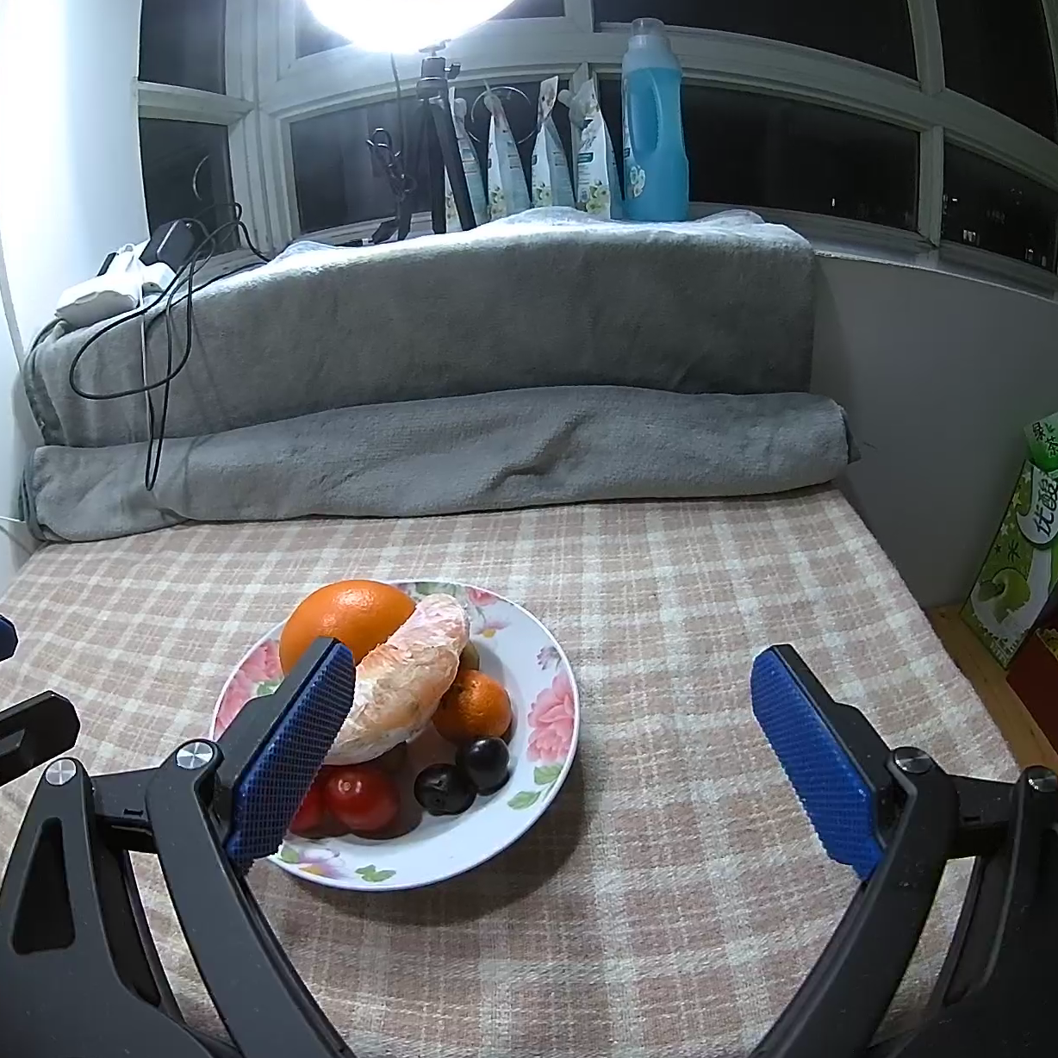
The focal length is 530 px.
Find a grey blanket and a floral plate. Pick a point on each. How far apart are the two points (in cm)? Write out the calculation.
Grey blanket: at (513, 449), depth ≈ 39.7 cm
Floral plate: at (519, 650), depth ≈ 25.4 cm
Difference in the image plane ≈ 11.3 cm
Depth difference = 39.7 − 25.4 = 14.3 cm
Total distance = √(difference in the image plane² + depth difference²) = √(11.3² + 14.3²) = 18.2 cm
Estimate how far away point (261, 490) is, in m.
0.398
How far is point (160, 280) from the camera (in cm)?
41.6
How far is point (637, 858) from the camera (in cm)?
17.9
